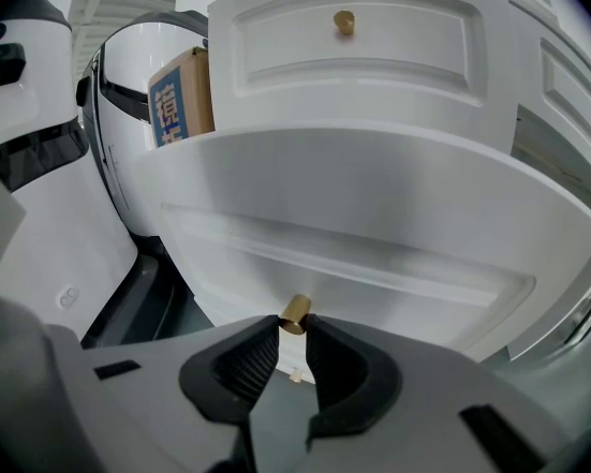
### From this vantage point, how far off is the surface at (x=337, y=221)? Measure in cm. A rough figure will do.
About 9 cm.

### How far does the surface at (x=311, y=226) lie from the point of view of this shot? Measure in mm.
About 93 mm.

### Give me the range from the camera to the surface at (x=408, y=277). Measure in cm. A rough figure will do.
About 9 cm.

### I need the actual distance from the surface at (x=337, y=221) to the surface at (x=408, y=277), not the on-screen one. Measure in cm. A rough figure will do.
About 6 cm.

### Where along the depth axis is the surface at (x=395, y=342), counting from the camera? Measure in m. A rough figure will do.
About 0.06 m.

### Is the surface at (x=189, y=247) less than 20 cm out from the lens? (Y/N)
Y.

